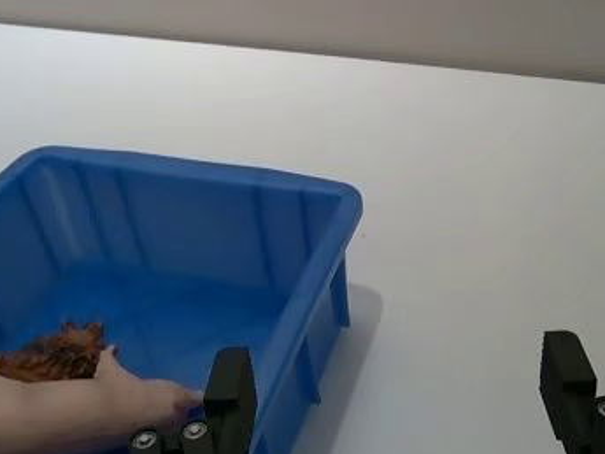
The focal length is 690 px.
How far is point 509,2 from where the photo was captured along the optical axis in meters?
0.495

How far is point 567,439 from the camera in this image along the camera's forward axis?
152 mm

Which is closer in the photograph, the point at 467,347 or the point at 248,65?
the point at 467,347

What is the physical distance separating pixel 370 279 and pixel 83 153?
0.524ft

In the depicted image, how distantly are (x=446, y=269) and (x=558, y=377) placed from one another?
0.211 m

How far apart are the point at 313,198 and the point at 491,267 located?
114 millimetres

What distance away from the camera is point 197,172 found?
337 mm

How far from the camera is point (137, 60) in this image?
1.890 feet

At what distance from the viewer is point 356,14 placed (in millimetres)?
544

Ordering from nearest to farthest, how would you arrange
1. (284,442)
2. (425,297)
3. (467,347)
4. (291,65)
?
(284,442), (467,347), (425,297), (291,65)

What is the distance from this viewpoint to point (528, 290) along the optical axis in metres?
0.353

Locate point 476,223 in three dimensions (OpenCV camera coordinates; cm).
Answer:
(10.1, -0.2, 39.4)

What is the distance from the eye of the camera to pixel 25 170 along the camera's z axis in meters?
0.350

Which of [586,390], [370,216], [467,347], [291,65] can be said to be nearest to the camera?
[586,390]

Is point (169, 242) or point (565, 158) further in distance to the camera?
point (565, 158)

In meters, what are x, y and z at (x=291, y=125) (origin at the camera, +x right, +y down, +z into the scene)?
(-0.007, -0.072, 0.488)

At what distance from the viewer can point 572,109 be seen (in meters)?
0.466

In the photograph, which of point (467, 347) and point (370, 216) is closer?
point (467, 347)

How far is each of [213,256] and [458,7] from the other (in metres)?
0.287

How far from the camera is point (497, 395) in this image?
1.012 feet

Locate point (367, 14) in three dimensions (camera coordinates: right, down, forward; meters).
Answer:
(0.052, -0.170, 0.541)

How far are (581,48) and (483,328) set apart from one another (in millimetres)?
274

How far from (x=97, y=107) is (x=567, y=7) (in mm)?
357
